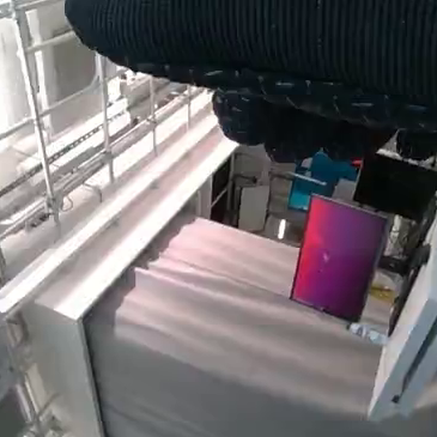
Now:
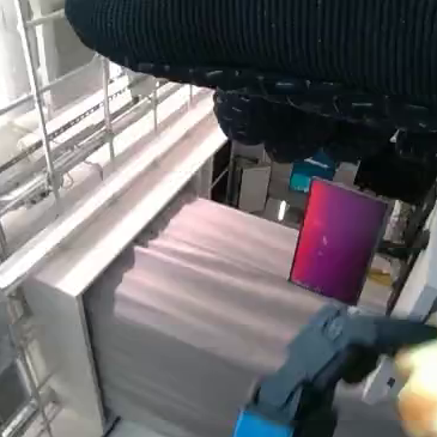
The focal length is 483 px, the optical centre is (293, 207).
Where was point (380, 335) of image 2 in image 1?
moved
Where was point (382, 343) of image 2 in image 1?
moved
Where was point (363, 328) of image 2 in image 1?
moved
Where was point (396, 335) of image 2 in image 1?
moved
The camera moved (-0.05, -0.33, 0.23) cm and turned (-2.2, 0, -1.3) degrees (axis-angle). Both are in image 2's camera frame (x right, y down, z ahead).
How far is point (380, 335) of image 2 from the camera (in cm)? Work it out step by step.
In image 1: it moved, so can't triangulate
Estimated depth ~ 22.2 cm
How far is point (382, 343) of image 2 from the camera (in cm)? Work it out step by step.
In image 1: it moved, so can't triangulate
Estimated depth ~ 22.1 cm
